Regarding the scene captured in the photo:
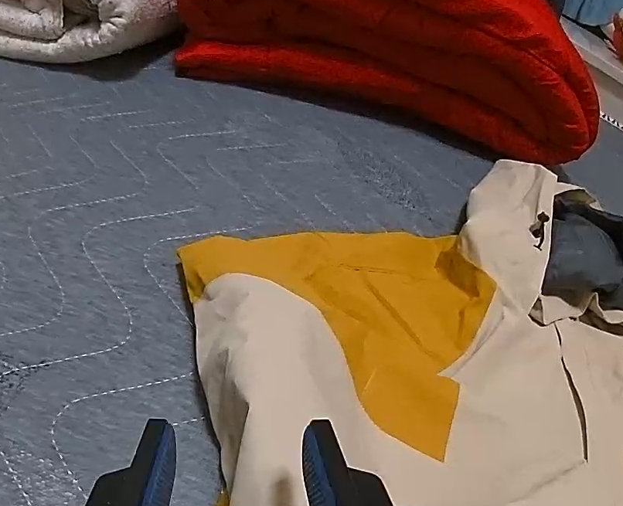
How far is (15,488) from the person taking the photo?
203 millimetres

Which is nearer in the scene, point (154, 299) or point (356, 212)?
point (154, 299)

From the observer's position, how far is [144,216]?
382mm

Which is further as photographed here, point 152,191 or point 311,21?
point 311,21

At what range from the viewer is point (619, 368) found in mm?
380

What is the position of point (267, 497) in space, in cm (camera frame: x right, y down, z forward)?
(-1.5, 9.4, 16.6)

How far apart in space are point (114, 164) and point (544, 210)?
0.422m

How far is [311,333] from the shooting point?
242mm

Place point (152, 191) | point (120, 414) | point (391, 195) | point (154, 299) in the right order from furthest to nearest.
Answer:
point (391, 195)
point (152, 191)
point (154, 299)
point (120, 414)

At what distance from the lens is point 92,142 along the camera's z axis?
1.446 feet

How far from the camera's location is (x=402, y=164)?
0.548m

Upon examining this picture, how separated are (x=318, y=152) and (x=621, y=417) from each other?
16.15 inches

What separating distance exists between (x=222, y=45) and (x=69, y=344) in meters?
0.431

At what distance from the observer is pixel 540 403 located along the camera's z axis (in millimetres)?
325

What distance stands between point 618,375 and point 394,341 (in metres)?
0.245

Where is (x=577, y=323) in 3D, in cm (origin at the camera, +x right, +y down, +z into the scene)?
(25.6, 5.9, 40.2)

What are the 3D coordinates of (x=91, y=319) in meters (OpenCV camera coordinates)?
(-0.149, 0.044, 0.298)

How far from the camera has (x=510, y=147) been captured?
0.602 metres

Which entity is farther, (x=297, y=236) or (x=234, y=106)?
(x=234, y=106)

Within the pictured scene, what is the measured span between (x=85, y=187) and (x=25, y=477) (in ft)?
0.870

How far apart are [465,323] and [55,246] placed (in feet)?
1.072

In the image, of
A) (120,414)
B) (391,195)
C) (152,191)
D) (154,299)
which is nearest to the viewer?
(120,414)

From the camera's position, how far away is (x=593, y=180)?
28.07 inches
